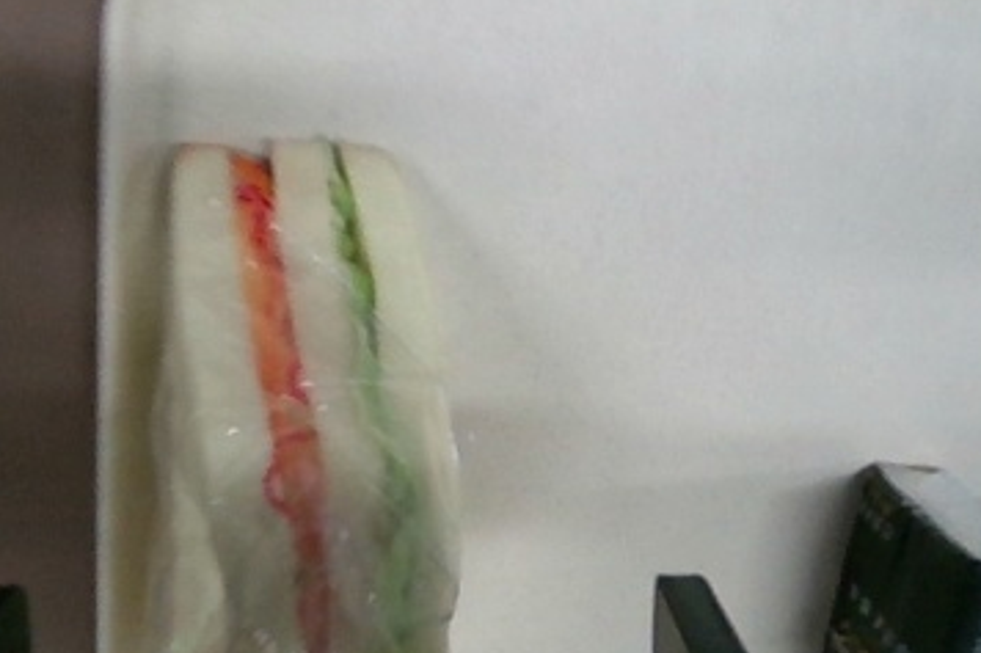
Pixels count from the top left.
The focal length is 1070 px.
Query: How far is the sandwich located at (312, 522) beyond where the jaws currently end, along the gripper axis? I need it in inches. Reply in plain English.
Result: The sandwich located at (312, 522) lies ahead of the gripper tips, along the gripper axis, by 0.4 inches.
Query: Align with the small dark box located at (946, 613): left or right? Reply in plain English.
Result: Compared with the jaws, the small dark box located at (946, 613) is off to the right.
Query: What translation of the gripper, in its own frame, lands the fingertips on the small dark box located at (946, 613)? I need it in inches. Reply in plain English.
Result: In the end effector's own frame, reaching the small dark box located at (946, 613) takes a move of 4.4 inches right, 1.5 inches down and 2.4 inches forward.
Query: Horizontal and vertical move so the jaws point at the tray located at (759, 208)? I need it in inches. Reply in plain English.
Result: The lateral and vertical move bringing the gripper in line with the tray located at (759, 208) is 3.1 inches right and 1.8 inches up.
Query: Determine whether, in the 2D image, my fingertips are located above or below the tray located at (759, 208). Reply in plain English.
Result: In the 2D image, the fingertips are below the tray located at (759, 208).
